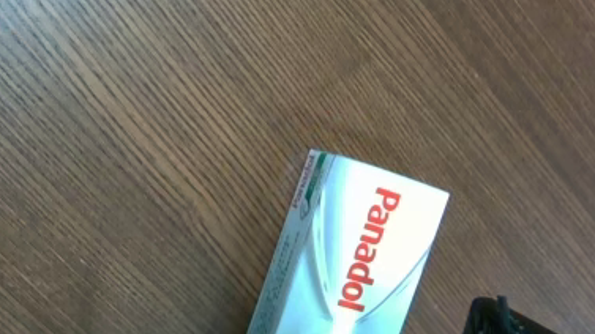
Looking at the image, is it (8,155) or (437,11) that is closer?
(8,155)

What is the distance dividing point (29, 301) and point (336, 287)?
116 millimetres

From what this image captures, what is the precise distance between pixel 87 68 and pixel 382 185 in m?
0.118

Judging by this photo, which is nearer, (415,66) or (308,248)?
(308,248)

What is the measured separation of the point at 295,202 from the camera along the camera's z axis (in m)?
0.209

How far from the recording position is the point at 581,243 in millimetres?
262

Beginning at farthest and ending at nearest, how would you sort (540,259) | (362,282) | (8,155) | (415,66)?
(540,259) → (415,66) → (362,282) → (8,155)

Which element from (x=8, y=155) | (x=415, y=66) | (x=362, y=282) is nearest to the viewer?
(x=8, y=155)

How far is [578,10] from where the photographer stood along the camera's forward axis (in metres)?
0.246

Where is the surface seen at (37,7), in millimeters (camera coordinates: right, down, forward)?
(-94, -58, 172)

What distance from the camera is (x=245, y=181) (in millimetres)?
205

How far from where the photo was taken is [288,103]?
0.679ft

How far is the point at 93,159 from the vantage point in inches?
7.27

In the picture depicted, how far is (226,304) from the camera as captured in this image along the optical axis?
0.209m

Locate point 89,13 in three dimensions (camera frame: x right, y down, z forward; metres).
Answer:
(-0.077, -0.057, 0.178)

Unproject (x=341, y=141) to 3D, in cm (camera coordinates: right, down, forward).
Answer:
(1.7, -1.1, 21.6)

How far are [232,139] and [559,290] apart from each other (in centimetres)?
17.2

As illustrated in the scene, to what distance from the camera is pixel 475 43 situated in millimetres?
231

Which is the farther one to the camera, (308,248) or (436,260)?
(436,260)

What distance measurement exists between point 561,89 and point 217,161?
0.160 meters

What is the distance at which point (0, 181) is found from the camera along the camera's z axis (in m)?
0.175

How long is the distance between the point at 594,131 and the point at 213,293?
0.189m

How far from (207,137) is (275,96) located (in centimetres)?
3.2
